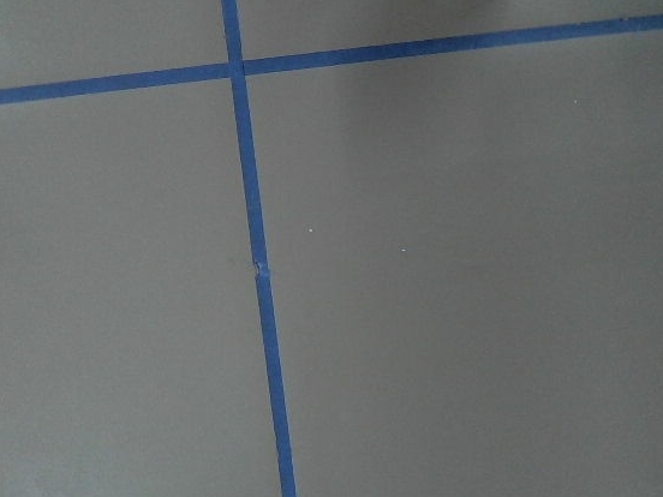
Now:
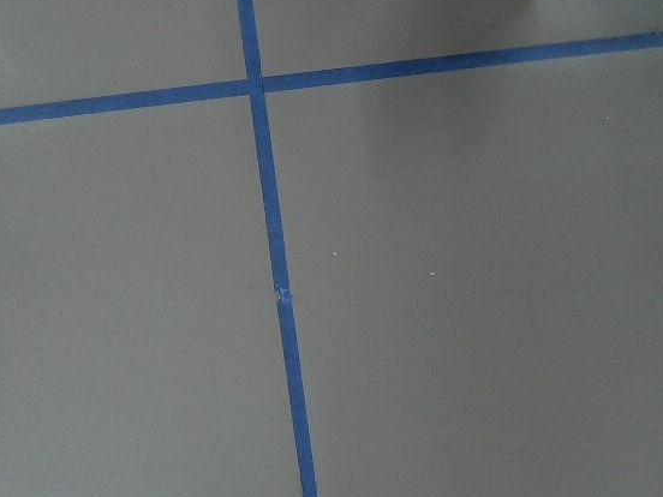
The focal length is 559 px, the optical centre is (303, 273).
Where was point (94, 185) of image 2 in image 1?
[83, 162]
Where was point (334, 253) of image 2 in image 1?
[310, 229]
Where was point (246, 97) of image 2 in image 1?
[227, 80]
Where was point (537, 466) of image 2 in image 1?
[503, 435]
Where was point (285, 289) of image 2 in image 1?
[263, 264]
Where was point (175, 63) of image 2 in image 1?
[160, 46]
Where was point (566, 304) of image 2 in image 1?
[532, 280]
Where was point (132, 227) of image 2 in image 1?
[119, 202]
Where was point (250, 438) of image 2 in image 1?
[229, 403]
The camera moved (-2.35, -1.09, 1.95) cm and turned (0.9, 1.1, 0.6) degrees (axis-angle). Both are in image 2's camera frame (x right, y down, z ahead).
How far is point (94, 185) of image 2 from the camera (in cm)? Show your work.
Match in image 1: (83, 162)
Lens distortion: small
With the camera's turn undone = (83, 162) rotated by (-0.9, -1.1, -0.6) degrees = (70, 173)
Disparity in x = 70 − 94 = -24 px
Pixels from centre = 70 − 303 = -233 px
Depth = (focal length × move right − pixels from centre × move ahead) ÷ disparity = (559 × (-2.35) − (-233) × 1.95) ÷ (-24) = (-1313.65 − (-454.35)) ÷ (-24) = -859.3 ÷ (-24) = 35.8 cm
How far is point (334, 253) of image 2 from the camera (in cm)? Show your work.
Match in image 1: (310, 229)
Lens distortion: small
With the camera's turn undone = (310, 229) rotated by (-0.9, -1.1, -0.6) degrees = (299, 238)
Disparity in x = 299 − 334 = -35 px
Pixels from centre = 299 − 303 = -4 px
Depth = (focal length × move right − pixels from centre × move ahead) ÷ disparity = (559 × (-2.35) − (-4) × 1.95) ÷ (-35) = (-1313.65 − (-7.8)) ÷ (-35) = -1305.85 ÷ (-35) = 37.3 cm
